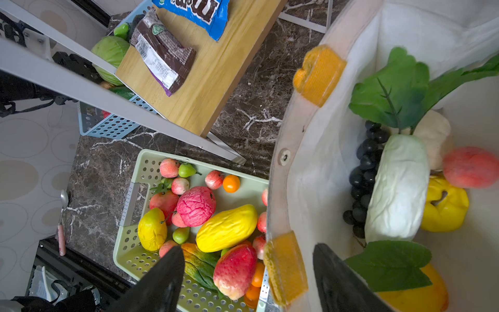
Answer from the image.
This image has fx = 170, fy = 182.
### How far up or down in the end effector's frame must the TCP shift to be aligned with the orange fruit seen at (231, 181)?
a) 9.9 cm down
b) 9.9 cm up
a) 9.9 cm down

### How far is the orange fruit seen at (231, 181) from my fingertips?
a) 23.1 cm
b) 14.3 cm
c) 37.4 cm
a) 23.1 cm

